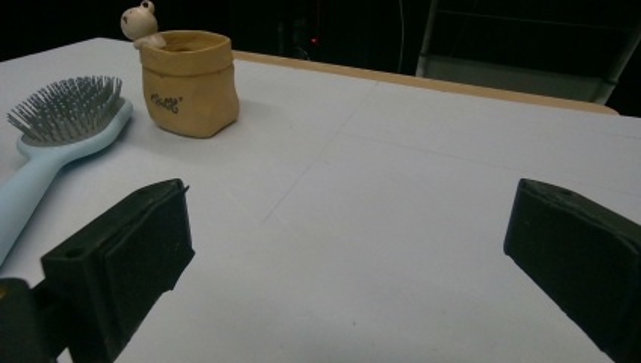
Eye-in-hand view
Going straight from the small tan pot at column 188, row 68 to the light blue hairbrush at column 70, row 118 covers 4 in.
